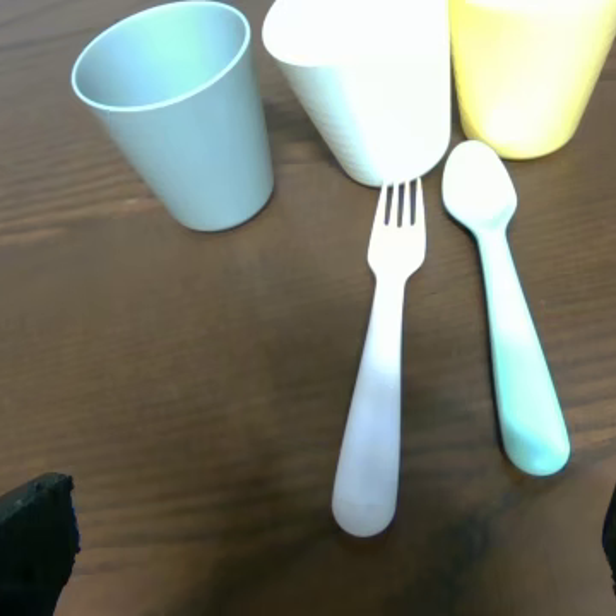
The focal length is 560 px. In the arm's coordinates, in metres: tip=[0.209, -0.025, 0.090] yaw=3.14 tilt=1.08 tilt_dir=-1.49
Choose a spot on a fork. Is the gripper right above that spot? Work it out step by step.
Fork: at (365, 490)
Where the gripper would land: (375, 596)
Gap right in the image ≈ -0.001 m
Gap up in the image ≈ 0.031 m
Image right, in the arm's axes = (cos(yaw), sin(yaw)) = (cos(3.14), sin(3.14)) = (-1.000, 0.002)
Image up, in the arm's axes = (-sin(yaw), cos(yaw)) = (-0.002, -1.000)
Move = gap right × image right + gap up × image up = -0.001 × (-1.000, 0.002) + 0.031 × (-0.002, -1.000) = (0.001, -0.031) m
Target = tip + move = (0.209, -0.025) + (0.001, -0.031) = (0.210, -0.056) m
Distance to move = √(0.001² + (-0.031)²) = 0.031 m
Lined up (within 0.02 m)? 0.031 ≥ 0.02, so no
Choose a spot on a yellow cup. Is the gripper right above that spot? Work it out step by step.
Yellow cup: at (527, 43)
Where the gripper would land: (375, 596)
Gap right in the image ≈ 0.073 m
Gap up in the image ≈ 0.183 m
Image right, in the arm's axes = (cos(yaw), sin(yaw)) = (cos(3.14), sin(3.14)) = (-1.000, 0.002)
Image up, in the arm's axes = (-sin(yaw), cos(yaw)) = (-0.002, -1.000)
Move = gap right × image right + gap up × image up = 0.073 × (-1.000, 0.002) + 0.183 × (-0.002, -1.000) = (-0.073, -0.183) m
Target = tip + move = (0.209, -0.025) + (-0.073, -0.183) = (0.136, -0.208) m
Distance to move = √((-0.073)² + (-0.183)²) = 0.197 m
Lined up (within 0.02 m)? 0.197 ≥ 0.02, so no
